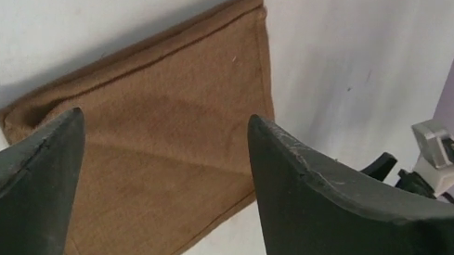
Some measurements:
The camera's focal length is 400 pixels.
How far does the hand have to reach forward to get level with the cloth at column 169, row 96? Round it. About 11 centimetres, forward only.
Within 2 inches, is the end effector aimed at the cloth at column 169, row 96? no
